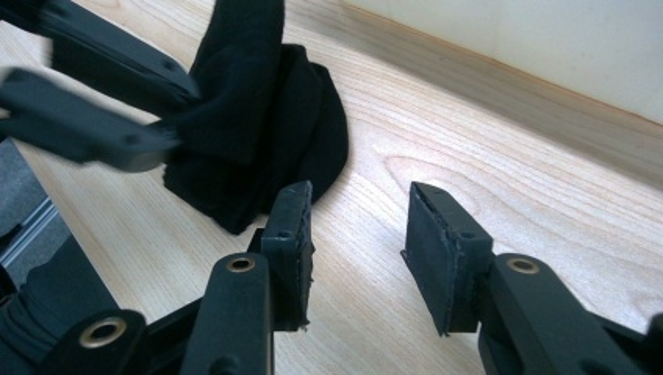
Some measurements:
> Given the point at (321, 300) and the point at (17, 113), return the one farther from the camera. Tell me briefly.
The point at (321, 300).
> If I drew a straight line from the point at (28, 349) to the point at (616, 122), how long would it be? Tell me briefly.
Estimated: 373 mm.
> For this image, determine the depth of the point at (505, 294). Tell me briefly.
Roughly 61 mm.
> Depth reading at the point at (594, 117)? Tell me briefly.
132 mm from the camera.
> What is the Euclidean distance between the point at (505, 294) and the point at (17, 113)? Tell me briefly.
Estimated: 110 mm.
